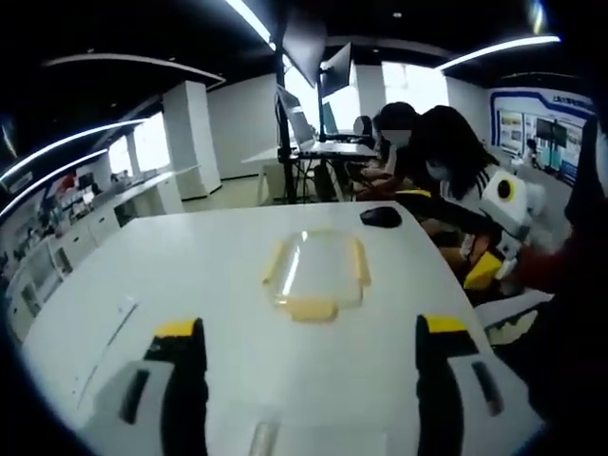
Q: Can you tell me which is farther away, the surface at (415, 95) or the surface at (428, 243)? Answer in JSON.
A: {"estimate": "surface at (415, 95)"}
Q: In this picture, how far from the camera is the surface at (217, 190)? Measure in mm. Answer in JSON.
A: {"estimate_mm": 4078}
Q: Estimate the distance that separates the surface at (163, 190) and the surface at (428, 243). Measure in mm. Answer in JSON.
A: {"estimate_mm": 3011}
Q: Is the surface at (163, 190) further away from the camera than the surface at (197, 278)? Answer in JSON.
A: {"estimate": true}
